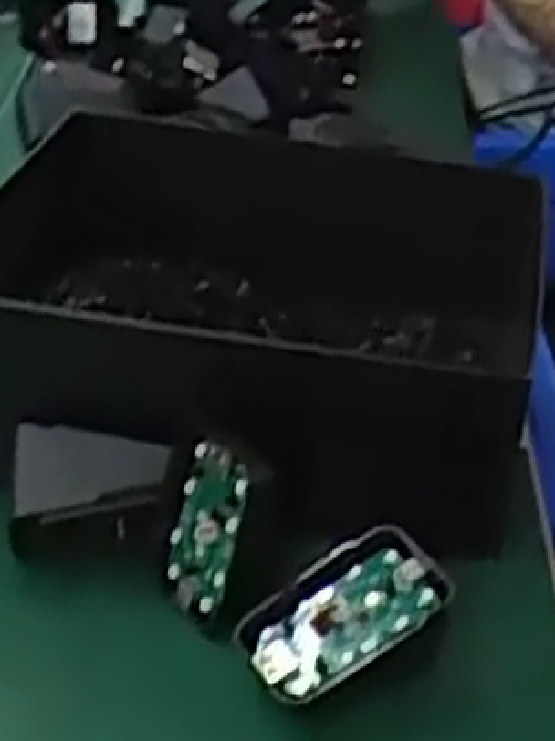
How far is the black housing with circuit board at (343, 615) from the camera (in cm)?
46.6
